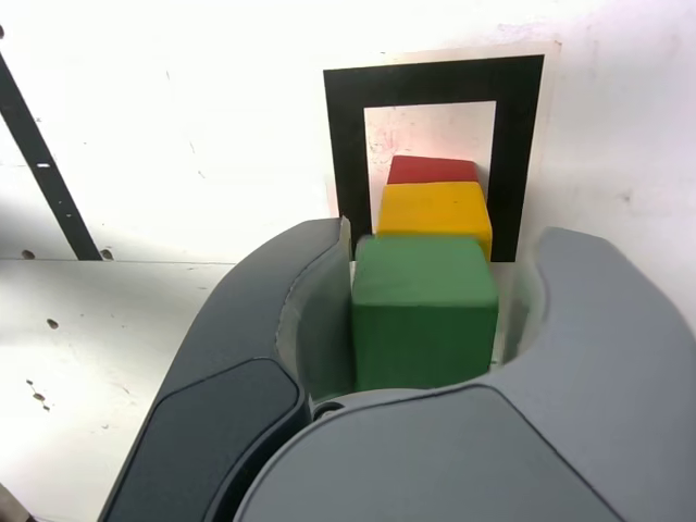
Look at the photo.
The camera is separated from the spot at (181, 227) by 26.3 cm.
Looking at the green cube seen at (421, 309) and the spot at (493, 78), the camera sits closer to the green cube seen at (421, 309).
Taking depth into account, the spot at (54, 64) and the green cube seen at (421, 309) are 23.2 cm apart.
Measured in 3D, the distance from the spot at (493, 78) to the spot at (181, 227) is 19.4 cm.
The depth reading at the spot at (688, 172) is 19.7 cm.
